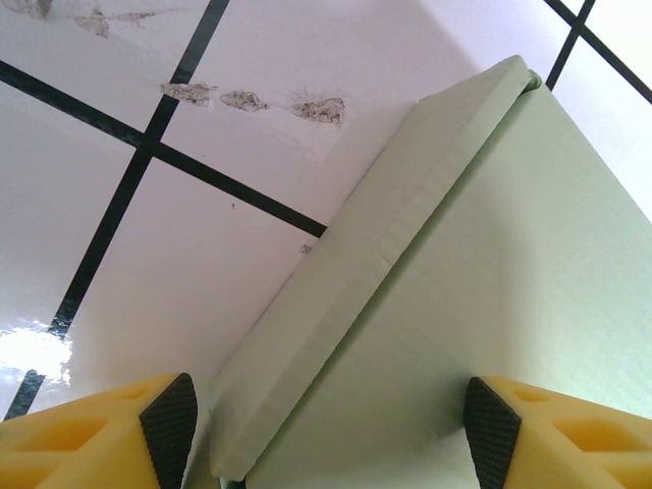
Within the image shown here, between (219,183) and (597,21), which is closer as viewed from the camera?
(219,183)

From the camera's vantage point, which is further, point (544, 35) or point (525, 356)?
point (544, 35)

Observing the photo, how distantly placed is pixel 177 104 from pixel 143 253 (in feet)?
0.124

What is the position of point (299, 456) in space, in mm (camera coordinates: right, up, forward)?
(-5, -42, 79)

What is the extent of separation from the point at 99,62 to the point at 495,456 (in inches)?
4.73

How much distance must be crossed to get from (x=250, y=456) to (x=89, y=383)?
52 mm

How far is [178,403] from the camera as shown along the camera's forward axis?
0.086 meters

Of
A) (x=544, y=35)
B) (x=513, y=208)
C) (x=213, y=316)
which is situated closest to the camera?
(x=513, y=208)

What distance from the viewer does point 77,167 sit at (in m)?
0.093

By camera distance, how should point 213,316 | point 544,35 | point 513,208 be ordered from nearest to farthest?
point 513,208 < point 213,316 < point 544,35

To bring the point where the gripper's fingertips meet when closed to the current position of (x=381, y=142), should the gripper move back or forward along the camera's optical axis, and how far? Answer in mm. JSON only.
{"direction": "forward", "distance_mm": 23}

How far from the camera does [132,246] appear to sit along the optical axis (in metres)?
0.099

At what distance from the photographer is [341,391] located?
0.080 m

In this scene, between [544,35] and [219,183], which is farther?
[544,35]

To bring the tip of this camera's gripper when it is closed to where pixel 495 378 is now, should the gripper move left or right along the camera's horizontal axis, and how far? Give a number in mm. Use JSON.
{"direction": "right", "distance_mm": 35}

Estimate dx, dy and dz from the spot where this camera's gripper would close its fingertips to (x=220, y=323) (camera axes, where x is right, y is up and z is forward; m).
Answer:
(-0.030, 0.013, 0.016)

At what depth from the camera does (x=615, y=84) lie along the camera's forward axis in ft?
0.467

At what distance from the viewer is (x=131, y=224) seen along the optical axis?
99 mm

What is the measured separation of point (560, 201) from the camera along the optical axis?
0.090 m

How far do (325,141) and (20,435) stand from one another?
0.091 metres

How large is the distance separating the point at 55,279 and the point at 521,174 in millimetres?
109

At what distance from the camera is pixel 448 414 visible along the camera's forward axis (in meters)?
0.091

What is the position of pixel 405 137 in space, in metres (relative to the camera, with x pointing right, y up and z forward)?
(0.022, 0.029, 0.107)

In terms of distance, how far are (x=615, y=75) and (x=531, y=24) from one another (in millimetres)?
41

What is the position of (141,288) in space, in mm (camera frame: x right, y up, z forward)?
(-46, -11, 101)

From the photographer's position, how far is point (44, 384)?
0.097 metres

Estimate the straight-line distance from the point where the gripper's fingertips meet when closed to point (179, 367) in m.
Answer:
0.042
